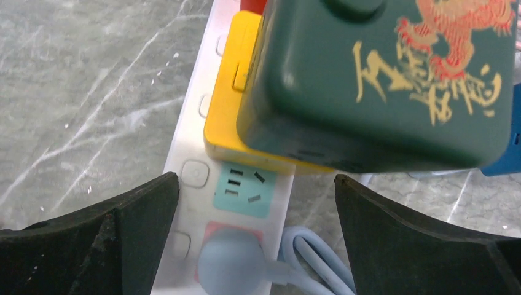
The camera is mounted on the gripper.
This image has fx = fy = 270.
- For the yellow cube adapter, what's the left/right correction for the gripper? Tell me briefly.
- 10 millimeters left, roughly.
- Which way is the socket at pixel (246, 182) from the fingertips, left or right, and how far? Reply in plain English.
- 6 millimeters left to line up with the socket at pixel (246, 182).
